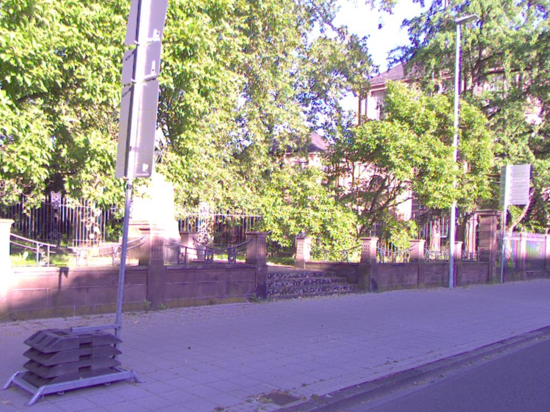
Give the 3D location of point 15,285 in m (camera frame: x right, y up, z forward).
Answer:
(-3.86, -1.13, 7.46)

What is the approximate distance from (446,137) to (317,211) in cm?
510

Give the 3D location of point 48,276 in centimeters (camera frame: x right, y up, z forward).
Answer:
(-351, -106, 788)

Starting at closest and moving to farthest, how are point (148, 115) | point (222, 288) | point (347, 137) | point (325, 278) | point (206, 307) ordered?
point (148, 115) < point (206, 307) < point (222, 288) < point (325, 278) < point (347, 137)

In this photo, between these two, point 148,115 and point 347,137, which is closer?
point 148,115

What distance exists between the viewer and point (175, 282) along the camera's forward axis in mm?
9944

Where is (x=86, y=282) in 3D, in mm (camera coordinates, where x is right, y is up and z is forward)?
(-3092, -1208, 8442)

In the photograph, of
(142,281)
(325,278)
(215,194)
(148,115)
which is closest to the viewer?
(148,115)

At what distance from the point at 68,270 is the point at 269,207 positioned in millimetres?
12140

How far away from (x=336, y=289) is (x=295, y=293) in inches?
75.1

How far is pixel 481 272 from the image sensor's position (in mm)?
21853

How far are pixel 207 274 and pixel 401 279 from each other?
315 inches

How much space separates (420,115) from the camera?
19749 mm

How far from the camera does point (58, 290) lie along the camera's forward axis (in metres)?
8.02

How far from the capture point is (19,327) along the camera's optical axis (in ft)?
22.6

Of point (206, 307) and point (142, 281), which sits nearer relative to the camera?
point (142, 281)

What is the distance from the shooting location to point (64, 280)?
8.11 metres

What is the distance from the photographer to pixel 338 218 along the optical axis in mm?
19074

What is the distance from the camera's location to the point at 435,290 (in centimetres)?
1665

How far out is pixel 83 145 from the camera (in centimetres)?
788

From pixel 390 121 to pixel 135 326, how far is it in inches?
551

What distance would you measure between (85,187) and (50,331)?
2.15 meters

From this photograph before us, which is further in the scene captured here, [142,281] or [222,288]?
[222,288]
